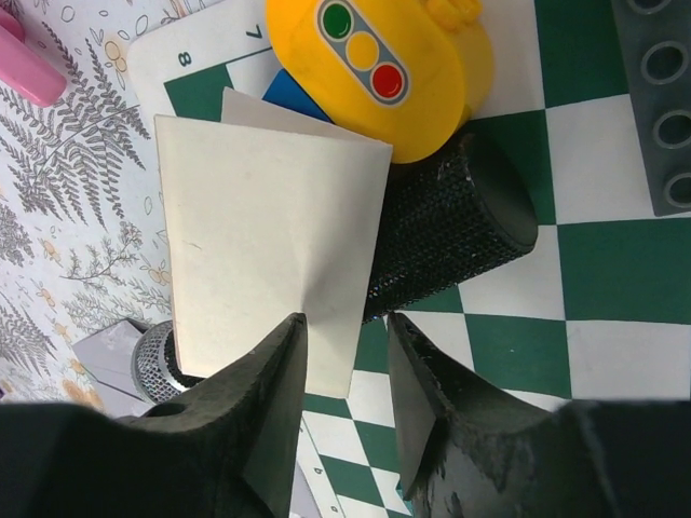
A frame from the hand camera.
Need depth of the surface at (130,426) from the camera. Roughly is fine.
Looks like 4 centimeters.
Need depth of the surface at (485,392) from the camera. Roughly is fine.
Looks like 8 centimeters.
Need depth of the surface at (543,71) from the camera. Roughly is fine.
Looks like 13 centimeters.
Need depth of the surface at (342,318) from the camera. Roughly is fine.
Looks like 15 centimeters.
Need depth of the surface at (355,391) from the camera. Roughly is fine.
Looks like 24 centimeters.
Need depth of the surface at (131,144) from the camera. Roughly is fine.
Looks like 23 centimeters.
